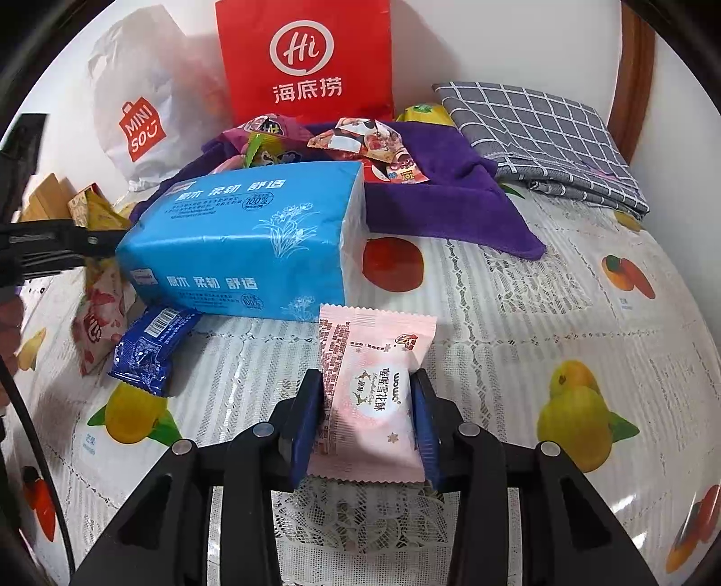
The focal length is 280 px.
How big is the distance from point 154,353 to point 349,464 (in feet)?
0.376

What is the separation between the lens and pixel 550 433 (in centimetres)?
10.2

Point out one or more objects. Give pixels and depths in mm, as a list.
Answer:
- blue tissue pack (253, 244): 113 mm
- pink nougat packet (370, 392): 103 mm

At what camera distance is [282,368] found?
0.132 m

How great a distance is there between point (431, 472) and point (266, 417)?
0.263 ft

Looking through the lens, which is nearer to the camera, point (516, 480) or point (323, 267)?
point (516, 480)

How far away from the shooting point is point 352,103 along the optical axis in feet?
0.956

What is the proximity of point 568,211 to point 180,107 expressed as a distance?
20.34 inches

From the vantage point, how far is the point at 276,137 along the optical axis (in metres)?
0.232

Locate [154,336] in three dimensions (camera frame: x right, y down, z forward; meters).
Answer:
(-0.118, 0.017, 0.122)

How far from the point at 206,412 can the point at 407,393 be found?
9.9 cm

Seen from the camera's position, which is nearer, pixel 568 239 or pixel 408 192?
pixel 408 192

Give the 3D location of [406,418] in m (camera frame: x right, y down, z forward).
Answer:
(0.015, 0.041, 0.096)

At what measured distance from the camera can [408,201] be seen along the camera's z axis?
179mm

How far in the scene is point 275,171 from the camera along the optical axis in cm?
14.9

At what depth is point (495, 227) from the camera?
0.579 ft

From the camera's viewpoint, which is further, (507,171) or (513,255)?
(507,171)

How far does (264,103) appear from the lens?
11.37 inches
